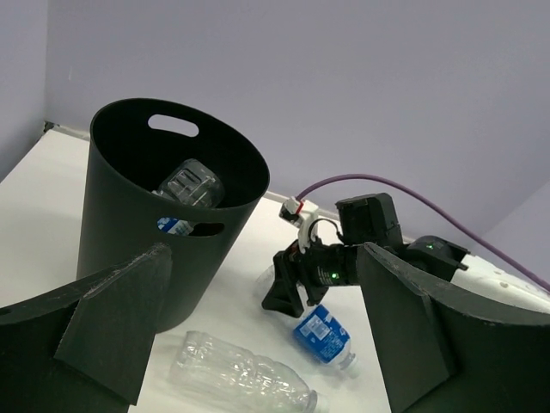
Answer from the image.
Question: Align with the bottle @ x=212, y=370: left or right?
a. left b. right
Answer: a. left

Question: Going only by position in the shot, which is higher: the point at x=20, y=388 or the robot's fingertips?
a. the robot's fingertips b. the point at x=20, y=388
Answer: a. the robot's fingertips

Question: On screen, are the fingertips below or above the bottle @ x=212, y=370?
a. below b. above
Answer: b. above

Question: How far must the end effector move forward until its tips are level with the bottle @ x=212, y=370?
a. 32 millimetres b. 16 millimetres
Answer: a. 32 millimetres

